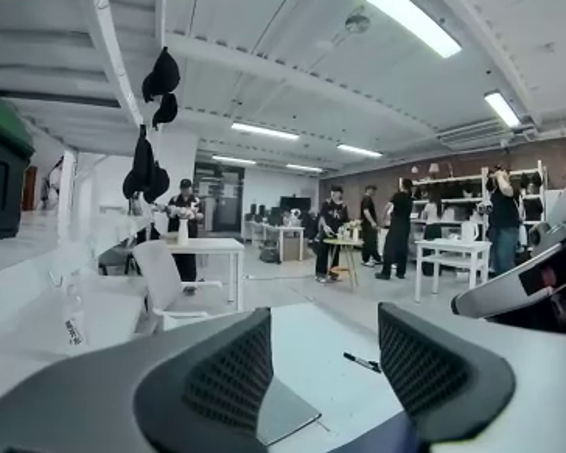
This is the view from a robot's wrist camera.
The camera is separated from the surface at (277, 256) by 5055 millimetres.
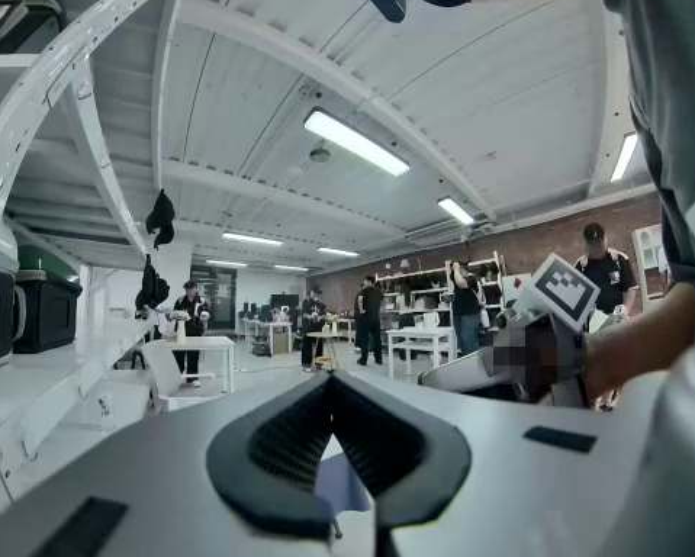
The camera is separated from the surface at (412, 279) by 4942 millimetres.
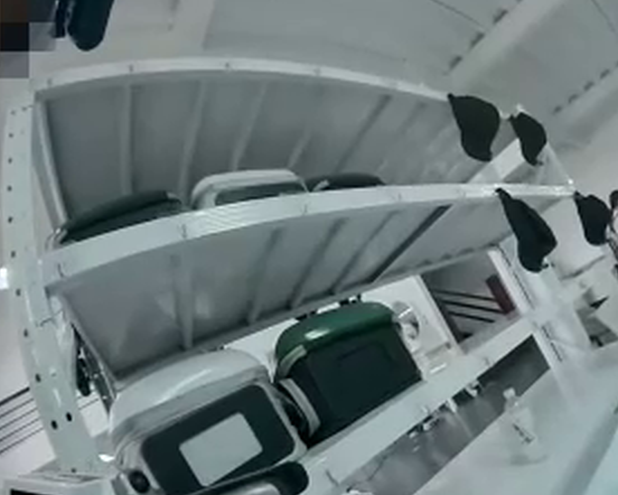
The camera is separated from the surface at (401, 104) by 1192 millimetres.
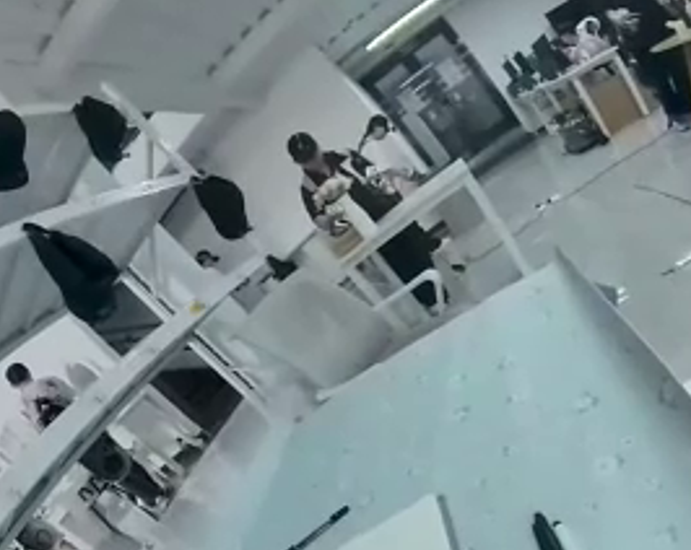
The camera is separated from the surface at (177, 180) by 1500 millimetres.
